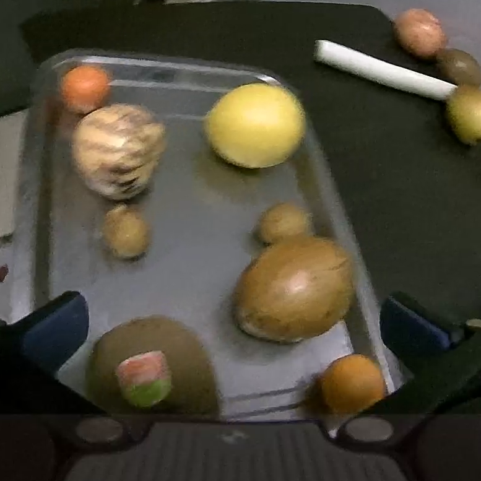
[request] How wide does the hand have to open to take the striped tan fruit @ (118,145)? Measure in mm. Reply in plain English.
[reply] About 52 mm.
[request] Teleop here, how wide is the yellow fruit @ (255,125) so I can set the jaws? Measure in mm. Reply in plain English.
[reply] Probably around 65 mm.
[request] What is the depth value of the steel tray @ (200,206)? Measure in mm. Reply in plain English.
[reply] The depth is 298 mm.
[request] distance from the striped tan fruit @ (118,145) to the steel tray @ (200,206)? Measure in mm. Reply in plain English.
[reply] Looks like 76 mm.
